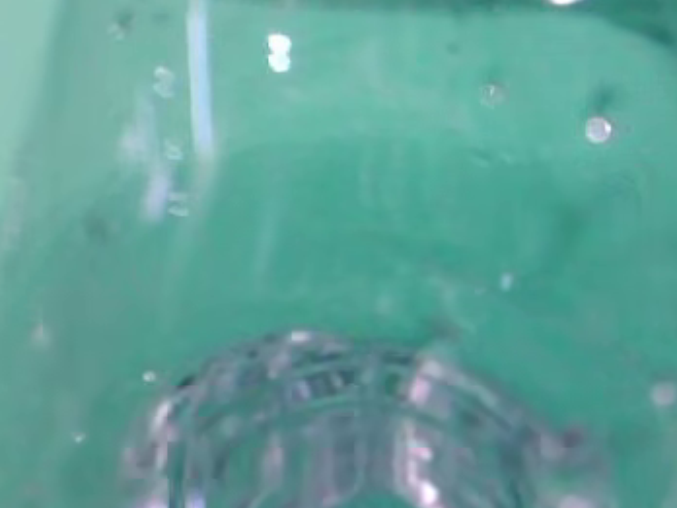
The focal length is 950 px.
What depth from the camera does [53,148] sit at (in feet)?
1.053

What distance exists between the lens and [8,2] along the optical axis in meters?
0.427

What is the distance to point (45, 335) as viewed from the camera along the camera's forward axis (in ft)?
0.829

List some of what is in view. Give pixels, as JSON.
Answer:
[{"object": "bottle", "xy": [374, 314]}]

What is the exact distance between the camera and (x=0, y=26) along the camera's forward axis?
0.406 metres

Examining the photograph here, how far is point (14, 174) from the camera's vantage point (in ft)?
1.027
